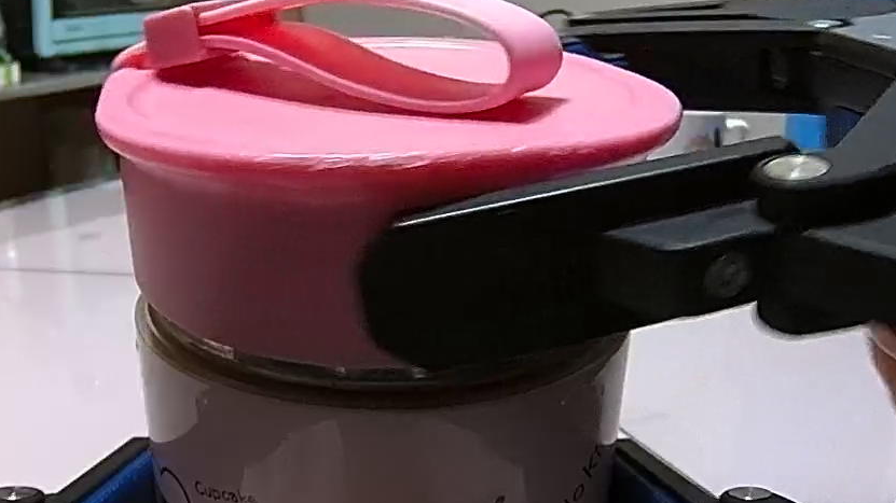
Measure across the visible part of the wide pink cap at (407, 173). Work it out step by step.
True span ≈ 6.2 cm
Edges: (126, 192), (629, 159)
Span in pixels = sqrt((629 - 126)^2 + (192 - 159)^2) = 504 px
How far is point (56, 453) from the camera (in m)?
0.27
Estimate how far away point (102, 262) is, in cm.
46.6
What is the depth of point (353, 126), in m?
0.09
